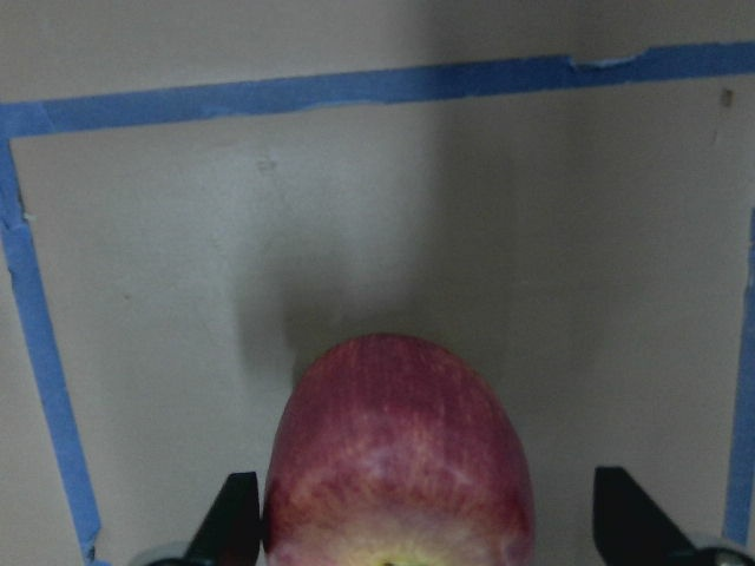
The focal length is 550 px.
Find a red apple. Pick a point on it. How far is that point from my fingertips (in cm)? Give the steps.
Where the fingertips would meet: pixel (423, 481), depth ≈ 16.0 cm
Red apple: pixel (396, 454), depth ≈ 13.2 cm
Ahead = object depth − fingertip depth = 13.2 − 16.0 = -2.8 cm
Right of the fingertips ≈ -0.8 cm
Down from the fingertips ≈ -1.7 cm
Straight-line distance = √(ahead² + right² + down²) = √((-2.8)² + (-0.8)² + (-1.7)²) = 3.4 cm
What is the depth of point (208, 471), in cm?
19.3
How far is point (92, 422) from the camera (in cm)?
18.7
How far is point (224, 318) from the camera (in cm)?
17.9
